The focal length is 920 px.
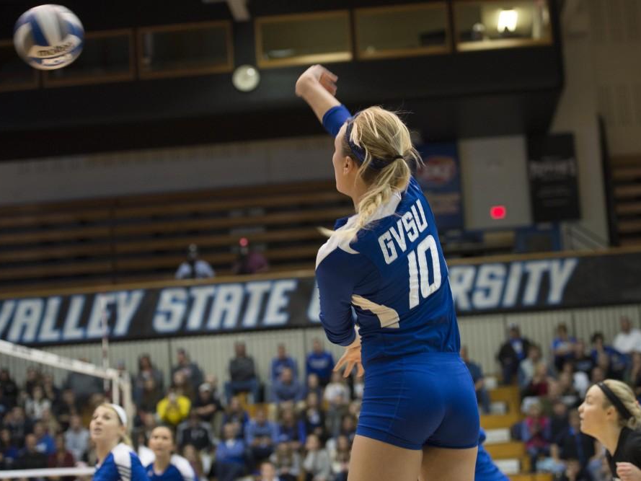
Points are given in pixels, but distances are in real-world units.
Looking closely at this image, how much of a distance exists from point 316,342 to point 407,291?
1490 centimetres

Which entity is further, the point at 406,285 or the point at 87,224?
the point at 87,224

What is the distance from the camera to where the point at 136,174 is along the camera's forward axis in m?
23.2

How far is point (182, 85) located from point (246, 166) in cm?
382

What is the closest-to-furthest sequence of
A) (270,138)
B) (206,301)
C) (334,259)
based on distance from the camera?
(334,259)
(206,301)
(270,138)

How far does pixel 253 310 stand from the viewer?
18.5 m

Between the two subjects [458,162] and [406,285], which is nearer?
[406,285]

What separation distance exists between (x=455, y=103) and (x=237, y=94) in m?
4.71

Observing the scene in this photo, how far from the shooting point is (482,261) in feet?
60.4

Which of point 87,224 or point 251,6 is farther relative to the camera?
point 87,224

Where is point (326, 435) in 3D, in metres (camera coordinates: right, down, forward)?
(0.11, 3.32, 15.59)

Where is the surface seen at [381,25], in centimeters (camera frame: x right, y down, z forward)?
(129, -456, 1941)

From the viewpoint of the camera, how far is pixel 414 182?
10.8ft

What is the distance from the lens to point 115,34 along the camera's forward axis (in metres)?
20.0

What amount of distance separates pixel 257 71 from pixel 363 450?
17.5 m

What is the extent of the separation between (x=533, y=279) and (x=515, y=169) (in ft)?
15.6

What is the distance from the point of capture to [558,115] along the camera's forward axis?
22.4 metres

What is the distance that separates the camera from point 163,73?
1986 cm

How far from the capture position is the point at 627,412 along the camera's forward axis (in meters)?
4.71

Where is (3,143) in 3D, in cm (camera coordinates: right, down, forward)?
(-719, -219, 2079)

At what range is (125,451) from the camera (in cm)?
561

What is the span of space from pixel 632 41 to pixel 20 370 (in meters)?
16.6

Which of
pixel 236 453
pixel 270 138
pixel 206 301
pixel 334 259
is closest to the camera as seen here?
pixel 334 259
